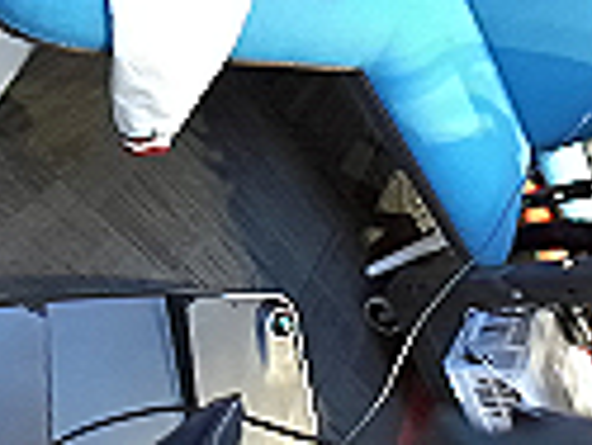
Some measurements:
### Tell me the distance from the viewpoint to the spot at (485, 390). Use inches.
Around 45.6 inches

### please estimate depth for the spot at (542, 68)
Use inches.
Around 41.3 inches

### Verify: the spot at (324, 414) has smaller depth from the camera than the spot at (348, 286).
Yes

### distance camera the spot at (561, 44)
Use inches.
Around 39.6 inches

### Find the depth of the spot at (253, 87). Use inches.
Around 48.0 inches

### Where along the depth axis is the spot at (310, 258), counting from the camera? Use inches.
Around 48.6 inches

